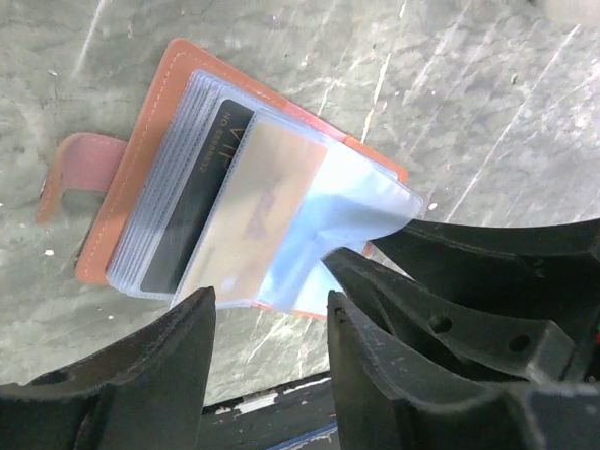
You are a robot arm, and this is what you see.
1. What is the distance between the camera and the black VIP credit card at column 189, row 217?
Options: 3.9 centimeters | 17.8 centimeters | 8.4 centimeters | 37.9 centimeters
17.8 centimeters
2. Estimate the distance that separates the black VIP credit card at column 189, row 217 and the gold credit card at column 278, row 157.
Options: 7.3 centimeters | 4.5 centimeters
4.5 centimeters
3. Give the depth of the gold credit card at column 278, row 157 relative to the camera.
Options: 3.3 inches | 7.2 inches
7.2 inches
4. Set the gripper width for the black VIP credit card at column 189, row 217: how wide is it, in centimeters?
1.4 centimeters
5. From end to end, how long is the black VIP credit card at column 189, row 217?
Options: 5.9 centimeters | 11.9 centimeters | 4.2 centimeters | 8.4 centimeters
8.4 centimeters
